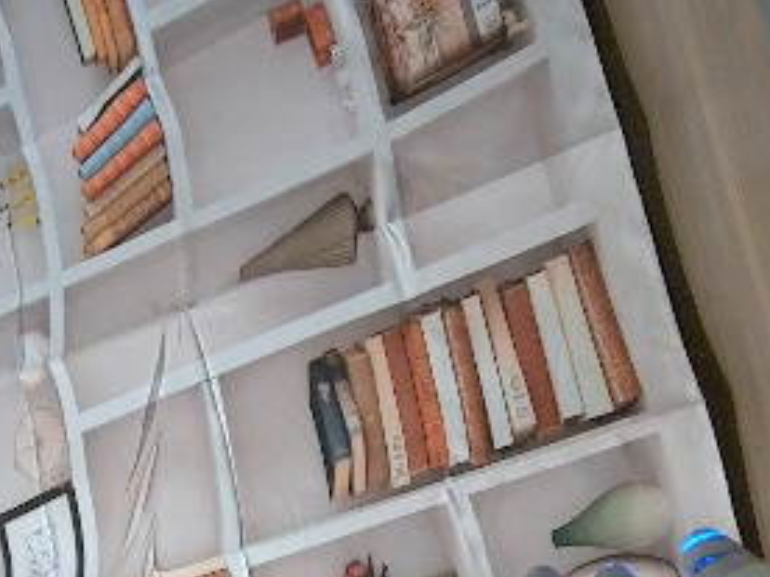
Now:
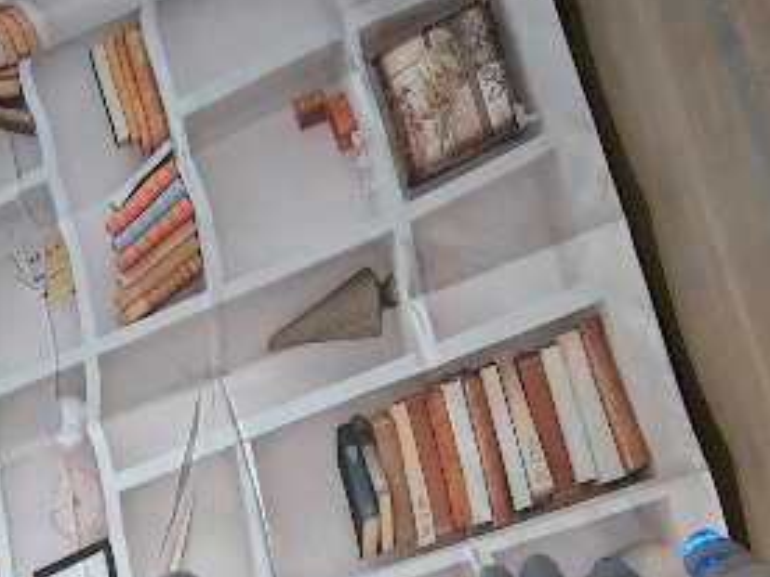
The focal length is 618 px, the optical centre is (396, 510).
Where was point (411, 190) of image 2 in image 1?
[393, 108]
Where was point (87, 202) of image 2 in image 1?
[52, 125]
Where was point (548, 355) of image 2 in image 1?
[534, 283]
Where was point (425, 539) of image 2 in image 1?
[399, 480]
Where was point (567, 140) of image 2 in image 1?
[561, 49]
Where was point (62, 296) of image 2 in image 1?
[27, 227]
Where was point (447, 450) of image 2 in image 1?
[425, 386]
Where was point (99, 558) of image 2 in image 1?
[61, 502]
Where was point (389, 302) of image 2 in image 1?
[365, 227]
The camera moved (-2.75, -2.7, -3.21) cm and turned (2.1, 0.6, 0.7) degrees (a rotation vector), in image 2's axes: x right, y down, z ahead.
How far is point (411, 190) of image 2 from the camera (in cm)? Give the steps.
Match in image 1: (393, 108)
Lens distortion: small, but non-square pixels can throw off triangulation
Depth ≈ 60.3 cm
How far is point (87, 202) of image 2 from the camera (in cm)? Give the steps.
Match in image 1: (52, 125)
Lens distortion: small, but non-square pixels can throw off triangulation
Depth ≈ 69.0 cm
